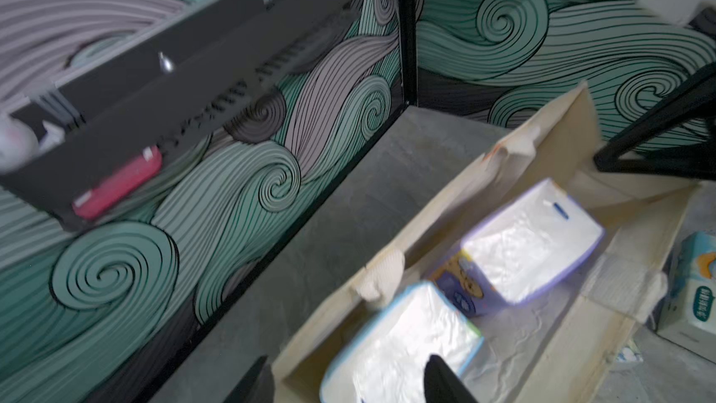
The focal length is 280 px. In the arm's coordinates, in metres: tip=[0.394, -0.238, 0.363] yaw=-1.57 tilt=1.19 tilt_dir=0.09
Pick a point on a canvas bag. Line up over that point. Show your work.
Canvas bag: pixel (636, 204)
Spot straight below the gripper: (381, 402)
Error right in the picture: about 0.207 m
Error up in the picture: about 0.119 m
Picture right, in the arm's axes = (cos(yaw), sin(yaw)) = (cos(-1.57), sin(-1.57)) = (0.001, -1.000)
Picture up, in the arm's axes = (-sin(yaw), cos(yaw)) = (1.000, 0.001)
Move = error right * picture right + error up * picture up = 0.207 * (0.001, -1.000) + 0.119 * (1.000, 0.001) = (0.119, -0.207) m
New position = tip + move = (0.394, -0.238) + (0.119, -0.207) = (0.513, -0.445) m
Distance to move = sqrt(0.119^2 + (-0.207)^2) = 0.239 m
Lined up before the move (within 0.02 m)? 0.239 >= 0.02, so no
